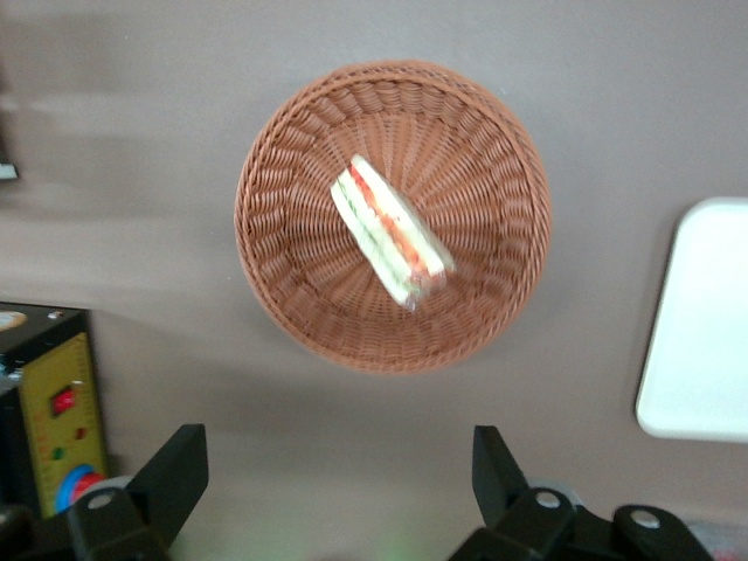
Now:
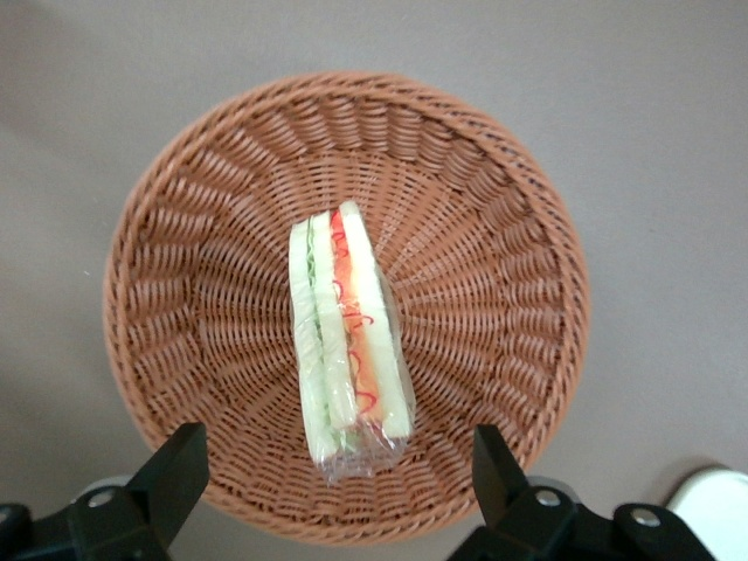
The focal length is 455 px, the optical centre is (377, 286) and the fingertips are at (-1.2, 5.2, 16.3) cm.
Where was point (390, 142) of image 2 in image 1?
[362, 105]
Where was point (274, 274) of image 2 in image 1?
[334, 223]
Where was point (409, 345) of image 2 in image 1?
[437, 225]
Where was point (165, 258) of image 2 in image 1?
[269, 245]
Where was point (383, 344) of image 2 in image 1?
[410, 227]
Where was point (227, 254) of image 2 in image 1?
[301, 225]
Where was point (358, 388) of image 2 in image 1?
[406, 256]
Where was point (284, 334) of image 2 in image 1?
[358, 256]
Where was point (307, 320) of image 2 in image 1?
[364, 236]
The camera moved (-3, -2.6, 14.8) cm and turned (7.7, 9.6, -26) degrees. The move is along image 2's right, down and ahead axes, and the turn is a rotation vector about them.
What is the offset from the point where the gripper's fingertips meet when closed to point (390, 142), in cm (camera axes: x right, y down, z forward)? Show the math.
Same point in image 1: (362, 105)
Lens distortion: small
Corrected for the turn = (362, 105) rotated by (-7.7, -9.6, 26) degrees = (355, 165)
Disparity in x = 355 − 390 = -35 px
Pixels from centre = 355 − 377 = -22 px
Depth = (focal length × move right − pixels from centre × move ahead) ÷ disparity = (455 × (-3) − (-22) × 14.8) ÷ (-35) = (-1365 − (-325.6)) ÷ (-35) = -1039.4 ÷ (-35) = 29.7 cm
Right of the camera = (x − centre x) × depth ÷ focal length = (390 − 377) × 29.7 ÷ 455 = 0.8 cm
Down from the camera = (y − centre y) × depth ÷ focal length = (142 − 286) × 29.7 ÷ 455 = -9.4 cm
From the fingertips = (right, down, depth) − fingertips = (0.8, -9.4, 29.7) − (-1.2, 5.2, 16.3) = (2.0, -14.6, 13.4) cm
Between the fingers? no
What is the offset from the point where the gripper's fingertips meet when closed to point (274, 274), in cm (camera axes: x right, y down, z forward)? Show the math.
Same point in image 1: (334, 223)
Lens distortion: small
Corrected for the turn = (334, 223) rotated by (-7.7, -9.6, 26) degrees = (278, 252)
Disparity in y = 252 − 274 = -22 px
Pixels from centre = 252 − 286 = -34 px
Depth = (focal length × move down − pixels from centre × move ahead) ÷ disparity = (455 × (-2.6) − (-34) × 14.8) ÷ (-22) = (-1183 − (-503.2)) ÷ (-22) = -679.8 ÷ (-22) = 30.9 cm
Right of the camera = (x − centre x) × depth ÷ focal length = (274 − 377) × 30.9 ÷ 455 = -7.0 cm
Down from the camera = (y − centre y) × depth ÷ focal length = (274 − 286) × 30.9 ÷ 455 = -0.8 cm
From the fingertips = (right, down, depth) − fingertips = (-7.0, -0.8, 30.9) − (-1.2, 5.2, 16.3) = (-5.8, -6.0, 14.6) cm
Between the fingers? no
